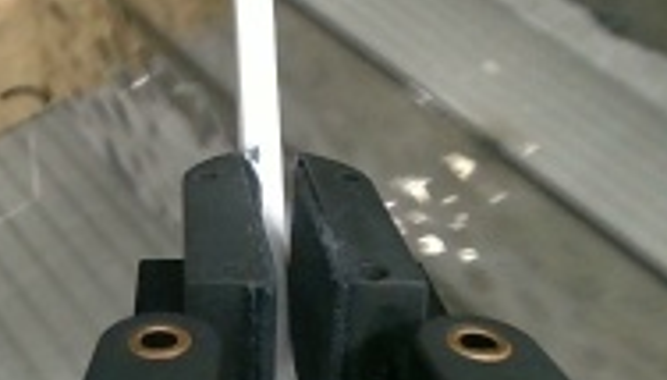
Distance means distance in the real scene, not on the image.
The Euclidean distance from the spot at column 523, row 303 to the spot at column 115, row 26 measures 5.2 inches.
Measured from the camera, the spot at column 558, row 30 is 13.4 inches away.
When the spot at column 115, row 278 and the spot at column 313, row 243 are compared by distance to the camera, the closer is the spot at column 313, row 243.
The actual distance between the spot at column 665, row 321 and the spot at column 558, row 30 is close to 7.4 inches.
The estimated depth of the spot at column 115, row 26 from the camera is 8.2 inches.
